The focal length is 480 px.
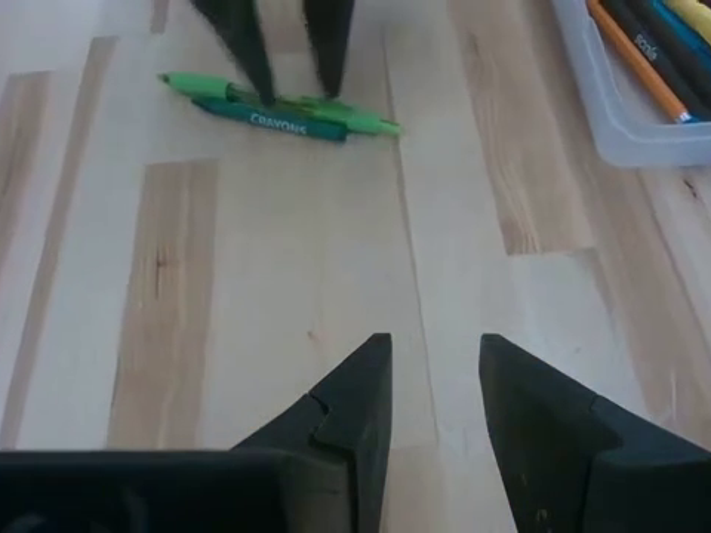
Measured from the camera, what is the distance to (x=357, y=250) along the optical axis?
22.9 centimetres

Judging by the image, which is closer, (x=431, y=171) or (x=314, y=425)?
(x=314, y=425)

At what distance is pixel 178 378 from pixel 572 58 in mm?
263

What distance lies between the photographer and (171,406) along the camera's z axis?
20.4 cm

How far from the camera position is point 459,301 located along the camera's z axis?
0.704ft

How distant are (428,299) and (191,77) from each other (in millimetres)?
181

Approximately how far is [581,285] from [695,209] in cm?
7.6

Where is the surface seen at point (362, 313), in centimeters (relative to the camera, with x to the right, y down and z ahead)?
(0.3, 2.1, 21.5)

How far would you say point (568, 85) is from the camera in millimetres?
266

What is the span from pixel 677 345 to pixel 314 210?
17.7 cm

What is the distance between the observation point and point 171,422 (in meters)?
0.201

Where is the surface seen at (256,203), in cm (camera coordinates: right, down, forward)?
(-4.9, -3.1, 24.4)

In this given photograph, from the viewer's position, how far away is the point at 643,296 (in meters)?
0.209

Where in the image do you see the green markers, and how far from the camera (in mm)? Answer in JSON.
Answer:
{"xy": [279, 110], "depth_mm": 262}

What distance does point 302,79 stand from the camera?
0.280 meters

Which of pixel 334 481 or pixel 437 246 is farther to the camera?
pixel 437 246

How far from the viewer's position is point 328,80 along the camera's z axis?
0.257 metres

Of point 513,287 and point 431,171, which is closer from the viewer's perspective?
point 513,287
